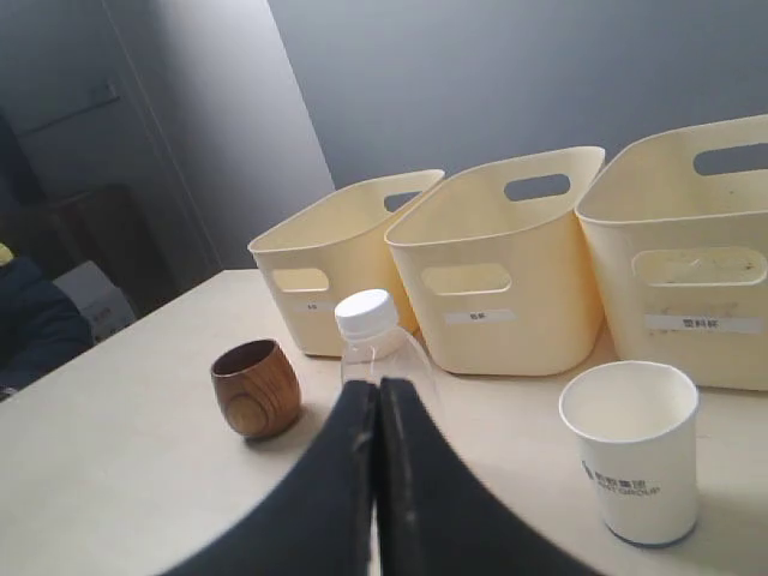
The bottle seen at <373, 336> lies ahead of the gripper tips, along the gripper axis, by 23.9 cm.
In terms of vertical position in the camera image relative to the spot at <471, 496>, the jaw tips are further up.
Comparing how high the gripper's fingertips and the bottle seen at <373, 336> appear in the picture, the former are lower.
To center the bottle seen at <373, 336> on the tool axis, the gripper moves 0.2 cm to the left and 10.6 cm down.
